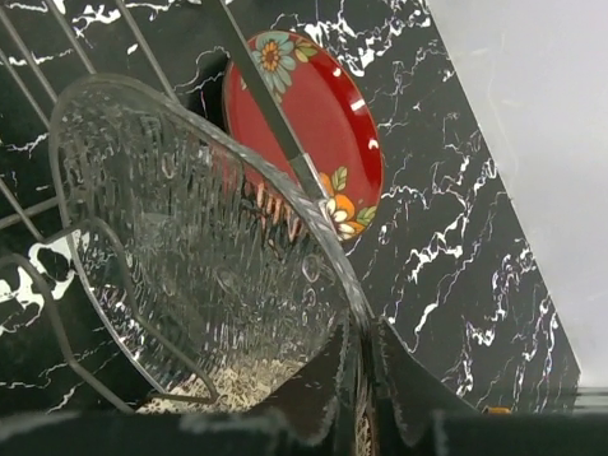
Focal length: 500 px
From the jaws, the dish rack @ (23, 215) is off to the left as seen in the photo.
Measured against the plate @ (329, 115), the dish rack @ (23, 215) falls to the left in the image.
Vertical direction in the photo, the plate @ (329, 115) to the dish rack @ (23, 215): down.
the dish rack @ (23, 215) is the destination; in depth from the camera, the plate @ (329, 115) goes closer
